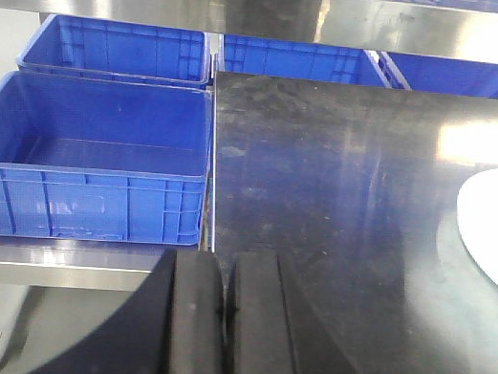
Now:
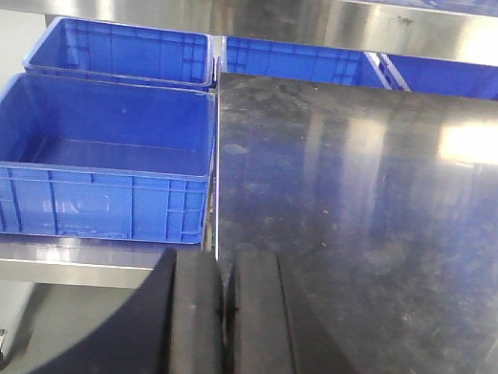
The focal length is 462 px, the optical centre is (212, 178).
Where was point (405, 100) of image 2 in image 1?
[407, 100]
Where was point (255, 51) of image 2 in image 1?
[253, 47]
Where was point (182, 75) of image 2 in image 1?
[178, 72]
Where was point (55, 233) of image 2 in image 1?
[50, 235]
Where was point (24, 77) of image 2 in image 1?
[17, 76]
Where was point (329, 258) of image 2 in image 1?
[330, 267]
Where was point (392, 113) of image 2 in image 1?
[393, 113]
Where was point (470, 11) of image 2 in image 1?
[474, 8]
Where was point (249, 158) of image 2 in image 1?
[246, 161]
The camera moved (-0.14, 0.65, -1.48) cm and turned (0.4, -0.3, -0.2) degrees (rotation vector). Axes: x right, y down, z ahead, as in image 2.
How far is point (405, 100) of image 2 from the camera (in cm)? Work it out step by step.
In image 1: (407, 100)
Lens distortion: small
Without the rotation = (407, 100) rotated by (-0.4, 0.3, 0.2) degrees = (410, 104)
Disparity in x = 410 − 405 = 5 px, too small to triangulate
Estimated depth ≈ 55.8 cm
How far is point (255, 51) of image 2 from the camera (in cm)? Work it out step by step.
In image 1: (253, 47)
Lens distortion: small
Without the rotation = (253, 47) rotated by (-0.4, 0.3, 0.2) degrees = (256, 51)
Disparity in x = 256 − 255 = 1 px, too small to triangulate
Estimated depth ≈ 118.7 cm
